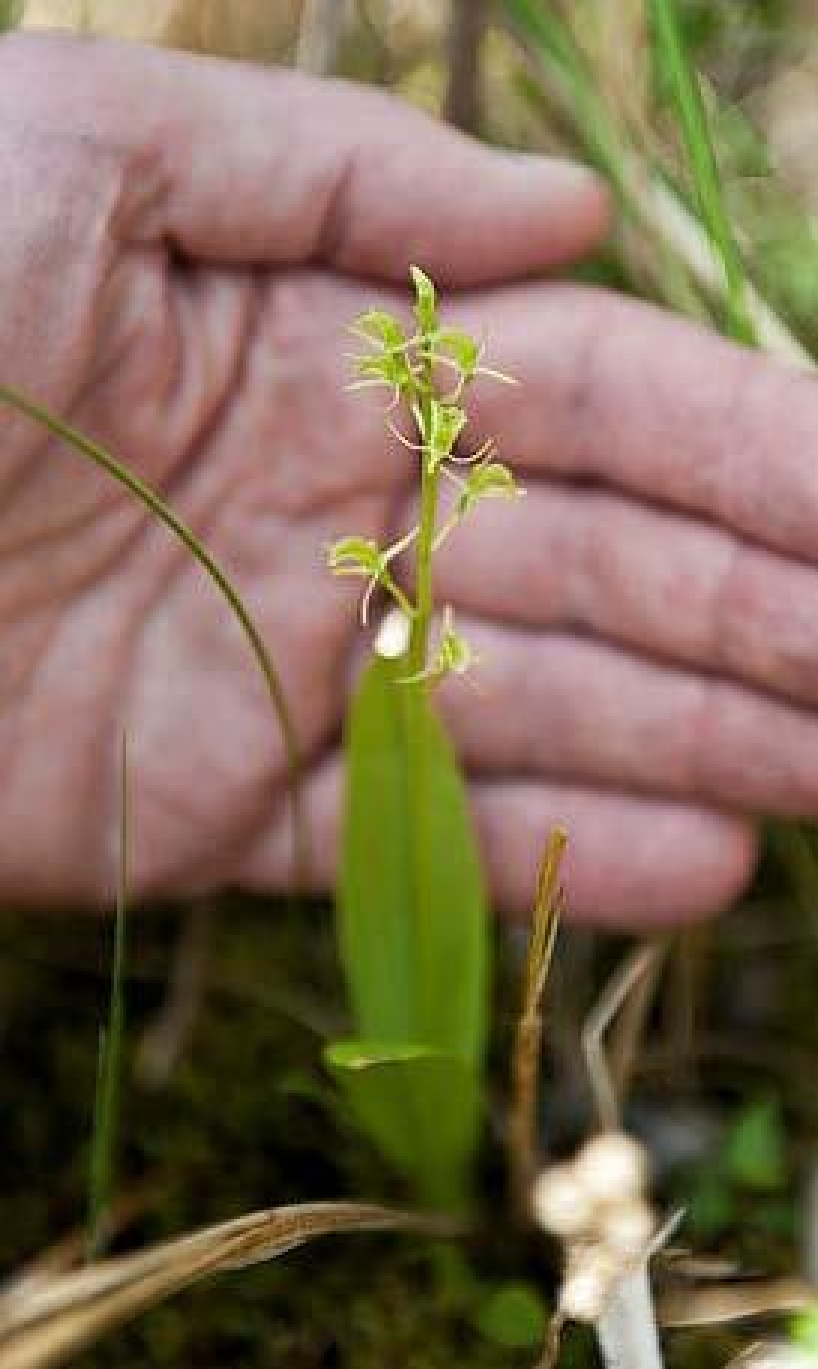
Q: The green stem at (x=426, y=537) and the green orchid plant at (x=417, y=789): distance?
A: Approximately 5.0 cm.
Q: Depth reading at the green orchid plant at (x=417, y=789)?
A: It's 34.8 cm away.
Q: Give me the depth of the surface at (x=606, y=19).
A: I'd say 40.0 cm.
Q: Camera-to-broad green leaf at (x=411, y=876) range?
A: 35.7 cm from the camera.
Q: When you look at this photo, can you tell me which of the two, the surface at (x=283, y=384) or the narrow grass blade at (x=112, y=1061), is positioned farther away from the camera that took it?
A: Looks like the surface at (x=283, y=384).
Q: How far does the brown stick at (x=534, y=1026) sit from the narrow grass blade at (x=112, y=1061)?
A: Around 4.9 cm, point to point.
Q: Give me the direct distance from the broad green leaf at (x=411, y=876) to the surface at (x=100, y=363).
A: Somewhere around 7.5 cm.
